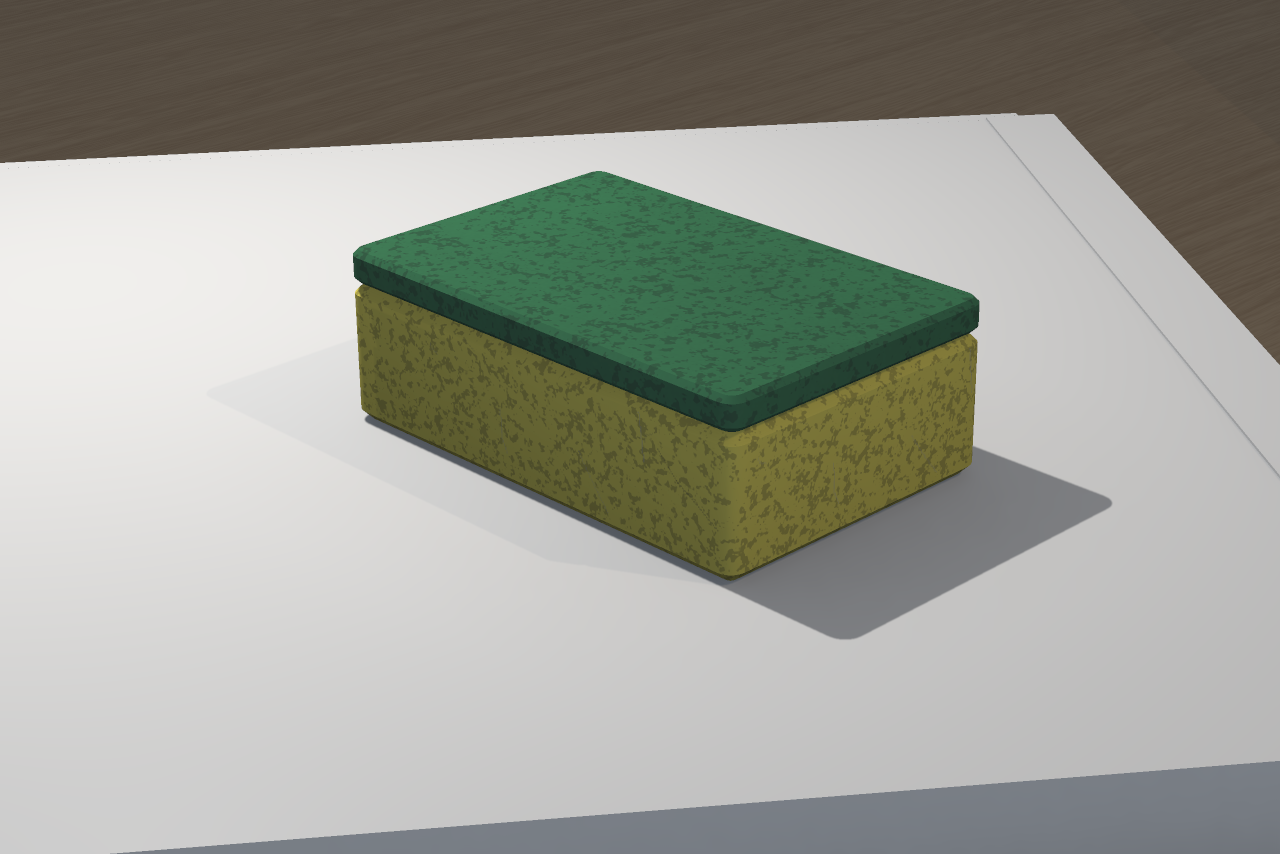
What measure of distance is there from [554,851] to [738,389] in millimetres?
82

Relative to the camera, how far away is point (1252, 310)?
1665mm

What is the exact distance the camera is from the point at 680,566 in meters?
0.415

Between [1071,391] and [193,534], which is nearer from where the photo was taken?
[193,534]

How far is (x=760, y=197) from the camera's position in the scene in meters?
0.572

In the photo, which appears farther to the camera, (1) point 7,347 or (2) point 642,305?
(1) point 7,347

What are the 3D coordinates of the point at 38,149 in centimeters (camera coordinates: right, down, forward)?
(-44.7, -20.6, 197.3)

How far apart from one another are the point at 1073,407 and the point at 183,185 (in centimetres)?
21.5

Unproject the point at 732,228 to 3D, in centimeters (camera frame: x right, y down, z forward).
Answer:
(1.6, -3.5, 46.2)

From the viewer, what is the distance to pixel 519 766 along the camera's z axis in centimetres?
36.2

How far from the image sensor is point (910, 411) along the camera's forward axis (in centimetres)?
42.7

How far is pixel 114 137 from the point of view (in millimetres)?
1998

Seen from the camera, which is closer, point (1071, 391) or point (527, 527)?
point (527, 527)

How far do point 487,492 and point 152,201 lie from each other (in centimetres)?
16.5

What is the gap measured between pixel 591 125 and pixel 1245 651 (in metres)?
1.651

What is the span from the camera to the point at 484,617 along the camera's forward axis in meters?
0.401

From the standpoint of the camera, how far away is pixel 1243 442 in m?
0.456
